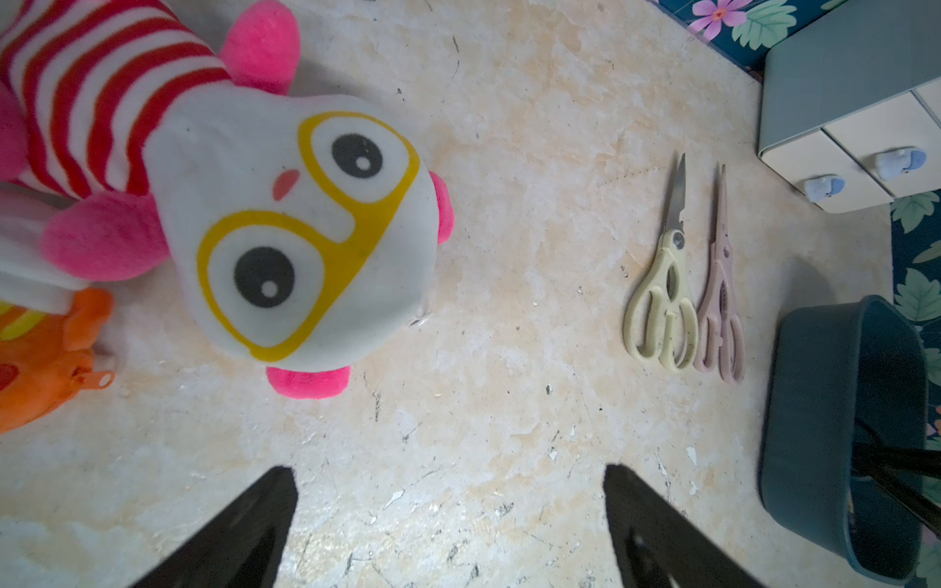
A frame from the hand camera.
As shown by the wrist cam, the gripper reaches the plush toy @ [289, 199] in aim by moving up.
The lateral move that lines the hand up with the plush toy @ [289, 199] is 2 inches left.
The estimated depth of the plush toy @ [289, 199] from the camera is 5 inches.
